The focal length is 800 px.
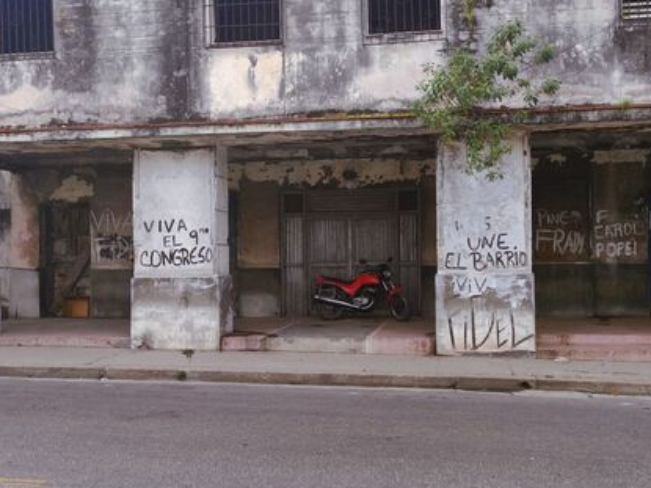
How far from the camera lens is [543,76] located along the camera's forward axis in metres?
11.4

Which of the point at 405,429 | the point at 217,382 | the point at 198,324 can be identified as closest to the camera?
the point at 405,429

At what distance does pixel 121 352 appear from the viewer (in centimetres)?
1264

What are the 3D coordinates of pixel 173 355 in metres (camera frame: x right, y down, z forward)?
(-2.28, 1.67, 12.24)

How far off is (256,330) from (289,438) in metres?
6.57

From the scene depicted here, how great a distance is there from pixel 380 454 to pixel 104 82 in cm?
857

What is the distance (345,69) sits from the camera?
39.4ft

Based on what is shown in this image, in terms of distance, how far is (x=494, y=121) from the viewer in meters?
11.0

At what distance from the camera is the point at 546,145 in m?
13.6

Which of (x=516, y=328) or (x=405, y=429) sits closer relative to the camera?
(x=405, y=429)

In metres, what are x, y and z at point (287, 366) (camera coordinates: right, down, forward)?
(-0.51, 1.68, 11.08)

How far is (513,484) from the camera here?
561cm

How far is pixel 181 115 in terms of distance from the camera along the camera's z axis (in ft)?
41.1

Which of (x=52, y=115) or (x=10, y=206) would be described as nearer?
(x=52, y=115)

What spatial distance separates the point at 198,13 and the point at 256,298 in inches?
227

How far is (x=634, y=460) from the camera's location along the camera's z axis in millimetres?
6200

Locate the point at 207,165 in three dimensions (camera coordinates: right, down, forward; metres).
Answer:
(-1.85, -1.24, 12.75)

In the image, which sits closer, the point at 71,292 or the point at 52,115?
the point at 52,115

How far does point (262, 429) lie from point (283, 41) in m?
6.72

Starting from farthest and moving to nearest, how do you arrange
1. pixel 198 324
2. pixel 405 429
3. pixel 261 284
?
pixel 261 284
pixel 198 324
pixel 405 429

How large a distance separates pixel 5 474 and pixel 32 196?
1175 centimetres

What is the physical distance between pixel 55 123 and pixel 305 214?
4952mm

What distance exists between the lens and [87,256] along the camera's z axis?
656 inches
